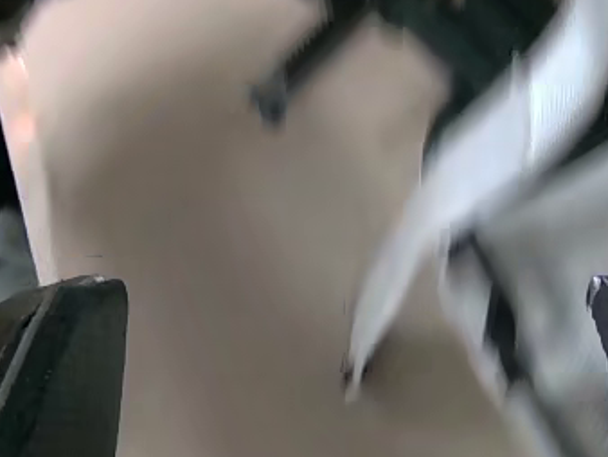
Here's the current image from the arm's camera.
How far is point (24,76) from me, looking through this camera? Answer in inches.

16.5

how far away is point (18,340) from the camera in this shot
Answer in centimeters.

7.0

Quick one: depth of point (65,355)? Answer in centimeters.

7.2

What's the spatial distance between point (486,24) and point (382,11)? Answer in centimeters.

3.4

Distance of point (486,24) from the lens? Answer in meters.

0.157

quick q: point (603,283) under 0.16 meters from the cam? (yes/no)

yes

